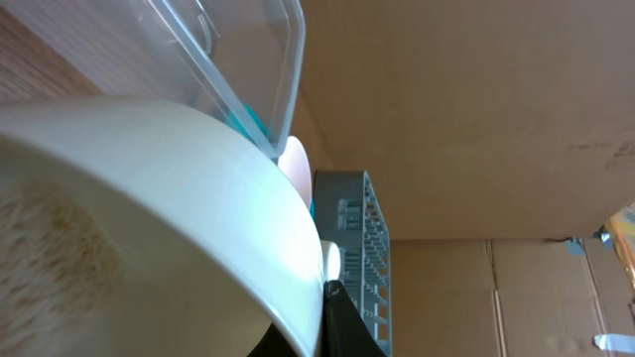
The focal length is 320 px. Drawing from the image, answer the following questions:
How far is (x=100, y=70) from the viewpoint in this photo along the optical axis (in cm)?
22.1

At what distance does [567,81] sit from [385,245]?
0.664 meters

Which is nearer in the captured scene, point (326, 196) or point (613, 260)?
point (326, 196)

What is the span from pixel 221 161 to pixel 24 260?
71mm

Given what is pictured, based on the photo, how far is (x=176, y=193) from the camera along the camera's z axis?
58mm

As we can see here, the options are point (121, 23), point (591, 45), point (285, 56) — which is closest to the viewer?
point (121, 23)

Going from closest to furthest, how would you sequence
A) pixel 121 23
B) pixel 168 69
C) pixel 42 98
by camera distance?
pixel 42 98 → pixel 121 23 → pixel 168 69

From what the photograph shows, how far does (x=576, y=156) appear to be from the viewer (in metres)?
0.736

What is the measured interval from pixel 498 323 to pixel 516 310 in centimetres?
8.0

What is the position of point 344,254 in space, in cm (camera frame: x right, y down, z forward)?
(4.8, 13.7, 59.3)

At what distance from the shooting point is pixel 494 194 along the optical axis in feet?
3.058

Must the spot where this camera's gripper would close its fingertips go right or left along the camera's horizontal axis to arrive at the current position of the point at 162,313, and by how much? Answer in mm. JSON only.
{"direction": "left", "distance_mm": 56}

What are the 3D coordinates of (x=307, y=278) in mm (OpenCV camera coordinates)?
(-3, 23, 75)

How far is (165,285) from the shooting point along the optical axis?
117mm

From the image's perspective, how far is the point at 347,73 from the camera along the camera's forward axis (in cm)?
57.8

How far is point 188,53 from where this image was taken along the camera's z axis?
0.562 ft

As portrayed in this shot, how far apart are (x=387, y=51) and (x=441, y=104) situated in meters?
0.172

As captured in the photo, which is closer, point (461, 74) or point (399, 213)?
point (461, 74)

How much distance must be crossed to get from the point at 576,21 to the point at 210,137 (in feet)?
1.939

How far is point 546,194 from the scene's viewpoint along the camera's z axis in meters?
0.907

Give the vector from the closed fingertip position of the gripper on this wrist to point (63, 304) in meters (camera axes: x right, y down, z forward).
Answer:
(-0.079, 0.005, 0.004)

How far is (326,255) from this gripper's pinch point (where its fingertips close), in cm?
33.8

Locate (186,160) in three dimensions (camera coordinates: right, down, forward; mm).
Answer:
(-27, -4, 66)

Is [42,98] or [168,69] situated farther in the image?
[168,69]

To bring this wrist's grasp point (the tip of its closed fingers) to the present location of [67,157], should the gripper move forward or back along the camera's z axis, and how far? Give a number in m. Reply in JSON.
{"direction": "back", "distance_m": 0.044}

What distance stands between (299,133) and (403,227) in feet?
2.480

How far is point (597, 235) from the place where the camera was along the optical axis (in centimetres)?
117.3
